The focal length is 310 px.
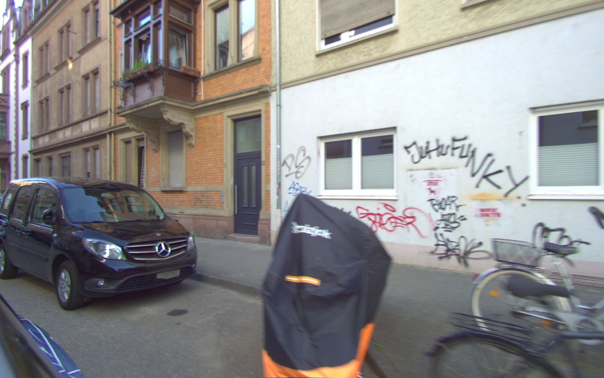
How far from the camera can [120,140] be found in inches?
505

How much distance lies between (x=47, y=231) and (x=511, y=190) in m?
6.95

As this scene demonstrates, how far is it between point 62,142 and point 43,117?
4.37 meters

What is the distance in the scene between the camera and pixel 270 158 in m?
7.93

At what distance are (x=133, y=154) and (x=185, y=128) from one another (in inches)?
158

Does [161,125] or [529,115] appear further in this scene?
[161,125]

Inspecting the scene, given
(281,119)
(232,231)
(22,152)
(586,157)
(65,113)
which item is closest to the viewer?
(586,157)

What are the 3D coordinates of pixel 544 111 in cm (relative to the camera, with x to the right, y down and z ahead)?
(380, -115, 482)

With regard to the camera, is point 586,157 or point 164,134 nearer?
point 586,157

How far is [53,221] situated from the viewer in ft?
14.3

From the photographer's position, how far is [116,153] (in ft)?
42.7

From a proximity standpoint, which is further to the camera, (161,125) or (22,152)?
(22,152)

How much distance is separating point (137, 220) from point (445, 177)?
5131 mm

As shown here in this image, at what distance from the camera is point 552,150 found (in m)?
4.81

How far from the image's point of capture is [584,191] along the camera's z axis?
4538mm

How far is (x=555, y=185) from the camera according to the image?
474 centimetres

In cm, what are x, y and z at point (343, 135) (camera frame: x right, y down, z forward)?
(100, -110, 685)

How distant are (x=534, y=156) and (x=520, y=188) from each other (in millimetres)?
510

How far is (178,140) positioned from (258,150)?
2877mm

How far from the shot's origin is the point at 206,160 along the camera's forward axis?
944cm

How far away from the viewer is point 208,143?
9419mm

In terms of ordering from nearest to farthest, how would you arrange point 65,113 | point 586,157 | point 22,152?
point 586,157, point 65,113, point 22,152

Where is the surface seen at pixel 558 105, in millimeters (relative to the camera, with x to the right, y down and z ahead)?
(3898, -1203, 4690)
